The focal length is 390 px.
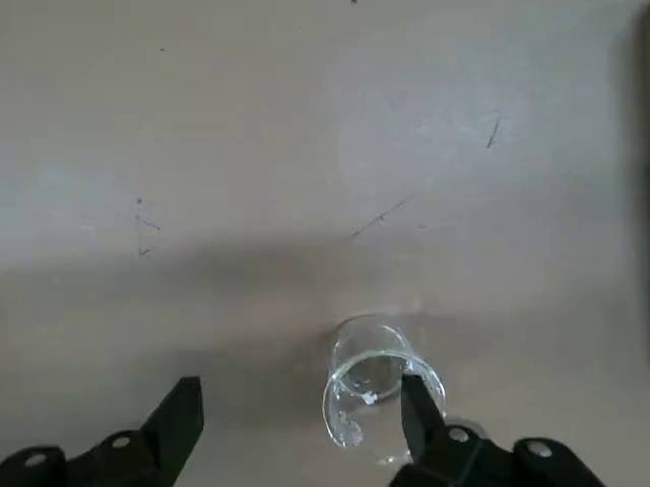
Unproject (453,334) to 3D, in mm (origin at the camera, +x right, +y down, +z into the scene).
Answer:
(69, 49, 214)

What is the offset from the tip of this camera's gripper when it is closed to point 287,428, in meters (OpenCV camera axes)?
(-0.013, 0.050, 0.068)

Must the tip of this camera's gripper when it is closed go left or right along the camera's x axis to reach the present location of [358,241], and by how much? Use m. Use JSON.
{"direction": "right", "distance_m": 0.025}

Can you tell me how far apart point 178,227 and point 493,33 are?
19.2 cm

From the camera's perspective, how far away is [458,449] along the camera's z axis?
93 millimetres

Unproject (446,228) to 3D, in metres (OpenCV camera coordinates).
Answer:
(0.063, -0.009, 0.208)

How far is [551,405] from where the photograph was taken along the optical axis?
0.705ft

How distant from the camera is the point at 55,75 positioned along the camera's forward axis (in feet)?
0.69

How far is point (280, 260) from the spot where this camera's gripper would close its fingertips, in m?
0.08

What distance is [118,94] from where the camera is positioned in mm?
209

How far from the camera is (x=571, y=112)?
0.20m

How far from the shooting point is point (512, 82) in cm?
19.8

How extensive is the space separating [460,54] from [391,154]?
6.1cm

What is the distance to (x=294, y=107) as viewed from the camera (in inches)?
8.07

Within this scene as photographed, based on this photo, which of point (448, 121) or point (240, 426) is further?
point (240, 426)

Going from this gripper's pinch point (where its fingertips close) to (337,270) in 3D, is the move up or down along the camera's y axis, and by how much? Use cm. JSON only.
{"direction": "up", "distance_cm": 4.1}

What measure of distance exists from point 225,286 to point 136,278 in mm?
51

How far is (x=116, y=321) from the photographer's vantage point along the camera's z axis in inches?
8.75

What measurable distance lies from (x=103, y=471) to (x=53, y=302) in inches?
6.76

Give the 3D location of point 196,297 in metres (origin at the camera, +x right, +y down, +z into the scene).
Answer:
(-0.072, 0.029, 0.219)

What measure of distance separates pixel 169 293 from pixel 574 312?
0.22 meters

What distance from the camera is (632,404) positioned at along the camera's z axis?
0.21 meters

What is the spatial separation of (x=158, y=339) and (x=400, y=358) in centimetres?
13.6
